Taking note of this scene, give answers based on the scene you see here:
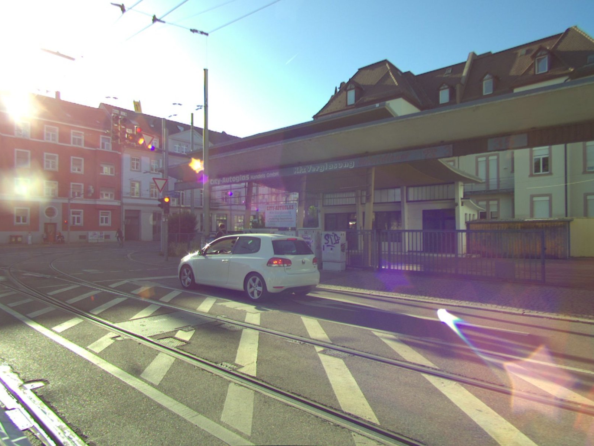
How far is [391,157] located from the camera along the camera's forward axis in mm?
13121

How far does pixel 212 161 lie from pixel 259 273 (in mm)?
11329

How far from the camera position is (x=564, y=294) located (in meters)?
8.68

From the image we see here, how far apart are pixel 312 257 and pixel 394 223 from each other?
20091 millimetres

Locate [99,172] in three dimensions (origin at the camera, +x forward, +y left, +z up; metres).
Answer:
(49.46, 26.97, 6.66)

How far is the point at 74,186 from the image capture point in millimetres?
47290

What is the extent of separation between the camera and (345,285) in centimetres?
1060

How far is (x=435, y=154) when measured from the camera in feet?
39.9

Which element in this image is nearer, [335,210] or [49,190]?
[335,210]

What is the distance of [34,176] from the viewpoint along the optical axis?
43.8 meters

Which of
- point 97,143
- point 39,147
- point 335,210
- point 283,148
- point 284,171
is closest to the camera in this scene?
point 283,148

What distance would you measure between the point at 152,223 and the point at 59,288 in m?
49.3

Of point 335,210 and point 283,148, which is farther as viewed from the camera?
point 335,210

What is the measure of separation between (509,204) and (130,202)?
47.5 m

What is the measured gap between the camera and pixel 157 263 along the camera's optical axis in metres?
17.7

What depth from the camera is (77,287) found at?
9.46 meters

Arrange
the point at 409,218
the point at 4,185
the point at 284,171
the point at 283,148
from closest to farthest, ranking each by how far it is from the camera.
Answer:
the point at 283,148 → the point at 284,171 → the point at 409,218 → the point at 4,185

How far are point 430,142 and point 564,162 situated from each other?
73.8ft

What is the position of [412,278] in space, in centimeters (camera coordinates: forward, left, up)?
(1132, -349, -161)

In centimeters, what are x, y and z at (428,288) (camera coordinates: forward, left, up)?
(977, -342, -166)

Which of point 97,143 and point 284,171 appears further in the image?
point 97,143

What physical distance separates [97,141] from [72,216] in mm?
11071

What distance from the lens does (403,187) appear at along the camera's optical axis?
2407cm
